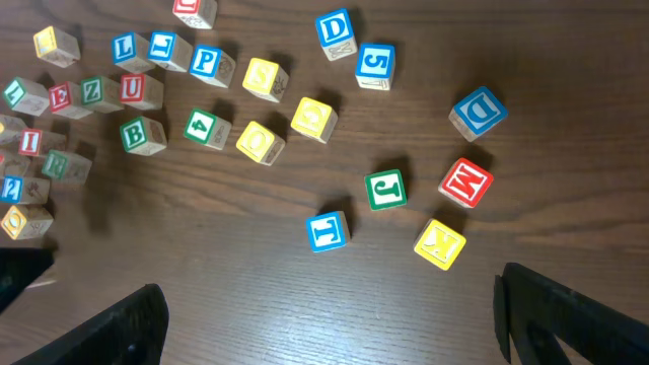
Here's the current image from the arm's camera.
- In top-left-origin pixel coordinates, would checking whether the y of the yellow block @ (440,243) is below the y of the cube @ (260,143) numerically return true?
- no
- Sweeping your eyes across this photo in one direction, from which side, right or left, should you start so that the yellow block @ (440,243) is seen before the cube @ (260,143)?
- right
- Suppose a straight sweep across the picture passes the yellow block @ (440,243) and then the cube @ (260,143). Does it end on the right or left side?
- left
